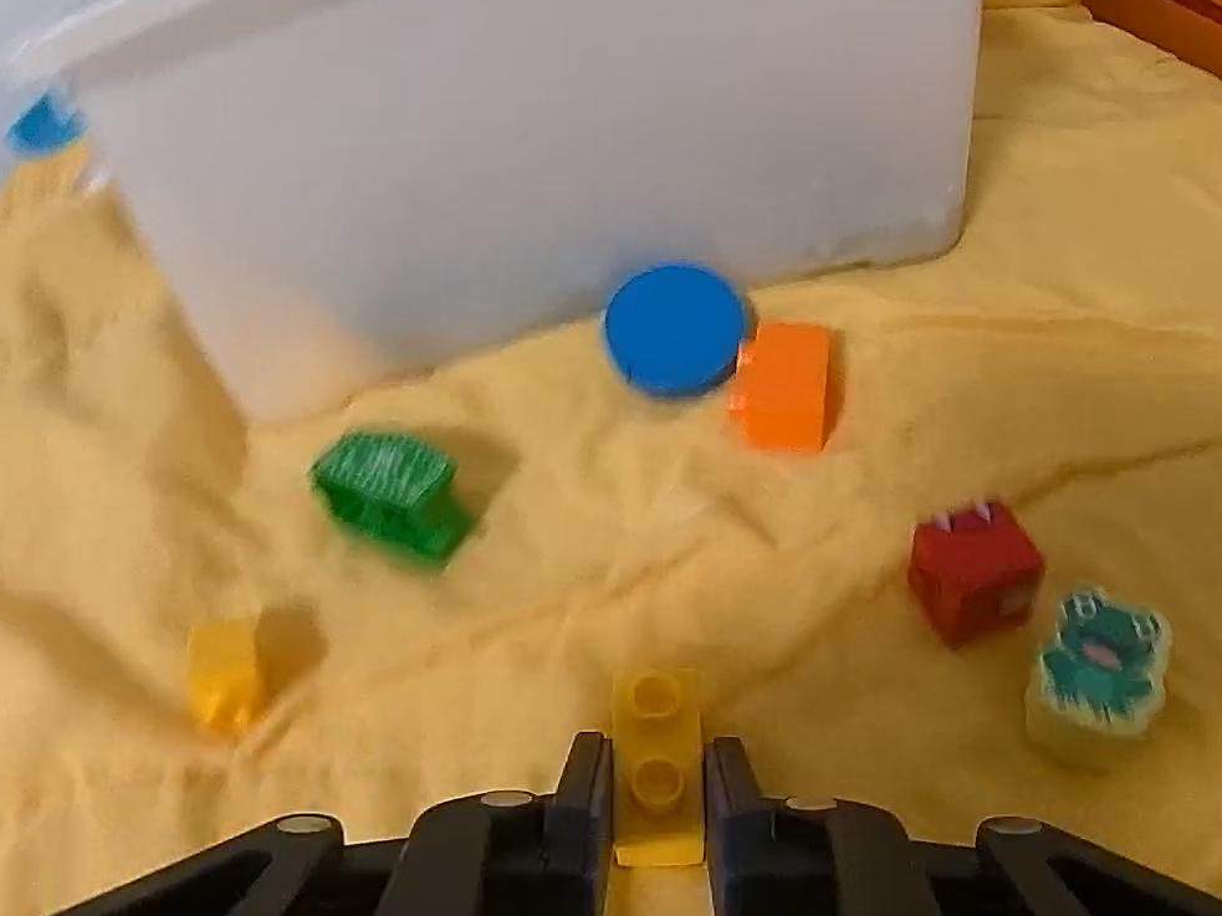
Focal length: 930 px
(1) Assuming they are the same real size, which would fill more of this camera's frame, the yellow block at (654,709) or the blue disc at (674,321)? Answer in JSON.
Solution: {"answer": "the yellow block"}
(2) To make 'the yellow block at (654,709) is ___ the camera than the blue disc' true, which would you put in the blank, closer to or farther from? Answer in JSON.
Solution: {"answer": "closer to"}
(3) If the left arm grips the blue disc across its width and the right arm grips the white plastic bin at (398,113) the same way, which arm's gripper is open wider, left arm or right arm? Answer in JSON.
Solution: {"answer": "right arm"}
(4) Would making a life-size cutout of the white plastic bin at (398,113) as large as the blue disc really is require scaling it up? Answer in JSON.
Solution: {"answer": "no"}
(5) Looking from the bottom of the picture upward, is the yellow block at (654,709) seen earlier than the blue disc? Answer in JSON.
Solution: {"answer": "yes"}
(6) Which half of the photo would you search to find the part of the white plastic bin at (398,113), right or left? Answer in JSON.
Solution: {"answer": "left"}
